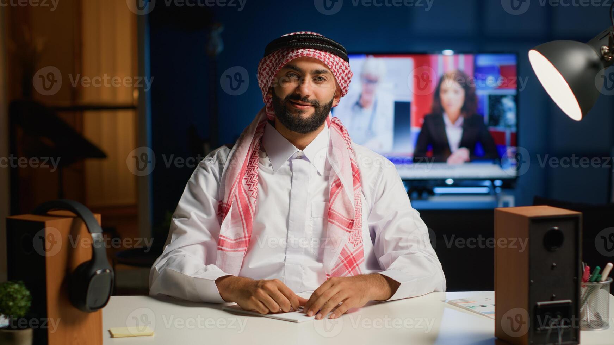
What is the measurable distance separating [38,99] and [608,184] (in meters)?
5.24

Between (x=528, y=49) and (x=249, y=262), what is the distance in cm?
391

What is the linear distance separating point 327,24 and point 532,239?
4063 mm

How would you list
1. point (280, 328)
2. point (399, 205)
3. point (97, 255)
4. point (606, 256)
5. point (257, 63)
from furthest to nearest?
point (257, 63), point (606, 256), point (399, 205), point (280, 328), point (97, 255)

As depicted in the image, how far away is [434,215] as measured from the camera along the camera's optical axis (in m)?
3.18

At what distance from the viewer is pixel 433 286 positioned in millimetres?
1675

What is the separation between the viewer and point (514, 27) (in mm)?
4945

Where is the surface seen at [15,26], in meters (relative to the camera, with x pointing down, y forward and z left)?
(-1.33, 5.16, 2.66)

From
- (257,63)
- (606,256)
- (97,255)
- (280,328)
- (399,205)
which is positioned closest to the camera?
(97,255)

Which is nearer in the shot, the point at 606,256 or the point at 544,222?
the point at 544,222

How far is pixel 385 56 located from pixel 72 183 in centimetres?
314

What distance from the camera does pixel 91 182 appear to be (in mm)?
5406

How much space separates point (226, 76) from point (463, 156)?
2.16 m

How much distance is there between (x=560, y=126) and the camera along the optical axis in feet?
16.4

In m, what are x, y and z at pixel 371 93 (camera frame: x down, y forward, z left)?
(-0.66, 4.73, -0.54)

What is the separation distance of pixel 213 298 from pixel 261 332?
1.00 feet

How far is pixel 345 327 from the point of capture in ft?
4.34

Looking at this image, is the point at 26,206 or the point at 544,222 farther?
the point at 26,206

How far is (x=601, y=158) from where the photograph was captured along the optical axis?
502cm

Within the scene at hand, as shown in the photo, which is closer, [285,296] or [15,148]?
[285,296]

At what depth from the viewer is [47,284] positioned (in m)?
1.06

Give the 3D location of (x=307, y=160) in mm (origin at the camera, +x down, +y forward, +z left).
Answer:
(-43, 2049, -1)

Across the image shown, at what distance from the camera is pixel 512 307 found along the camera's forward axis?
120cm
